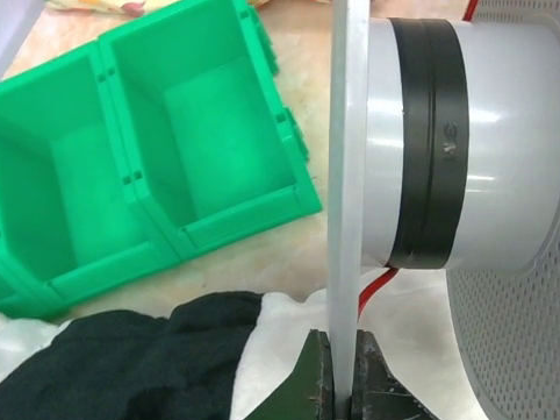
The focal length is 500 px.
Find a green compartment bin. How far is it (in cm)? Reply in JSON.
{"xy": [216, 178], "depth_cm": 43.5}
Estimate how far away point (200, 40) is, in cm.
40.9
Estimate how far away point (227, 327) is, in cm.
29.9
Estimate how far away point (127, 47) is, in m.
0.392
